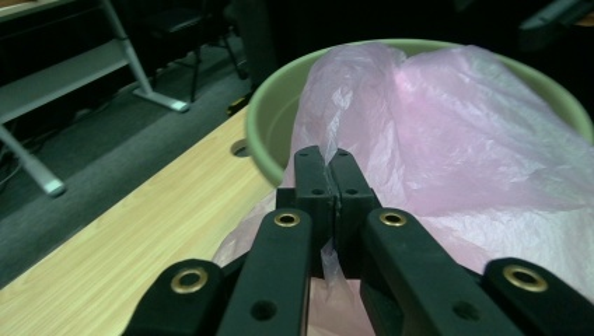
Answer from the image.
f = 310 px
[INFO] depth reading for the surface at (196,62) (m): 1.90
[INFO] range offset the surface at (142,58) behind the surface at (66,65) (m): 0.43
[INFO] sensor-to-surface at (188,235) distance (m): 0.39
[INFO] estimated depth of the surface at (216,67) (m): 2.21
